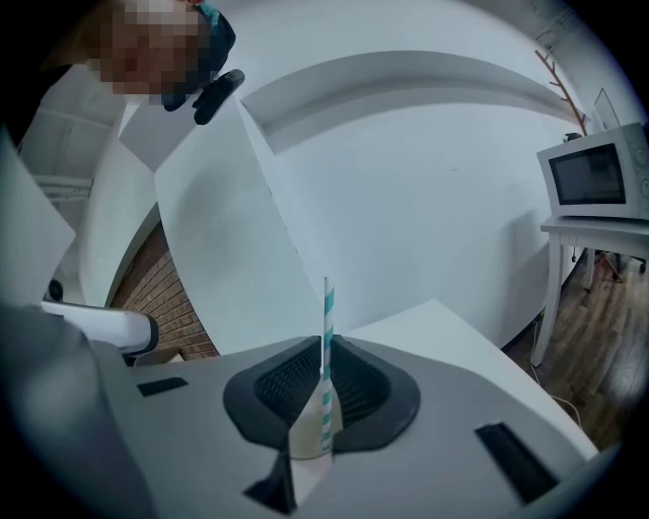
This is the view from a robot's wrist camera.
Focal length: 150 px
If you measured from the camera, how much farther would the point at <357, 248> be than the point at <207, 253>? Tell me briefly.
My estimate is 0.132 m.

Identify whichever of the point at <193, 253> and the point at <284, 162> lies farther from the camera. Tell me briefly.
The farther one is the point at <284, 162>.

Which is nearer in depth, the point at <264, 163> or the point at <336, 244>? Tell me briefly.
It's the point at <264, 163>.

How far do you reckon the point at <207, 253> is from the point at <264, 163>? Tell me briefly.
That's roughly 0.264 m.

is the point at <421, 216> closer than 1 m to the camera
yes

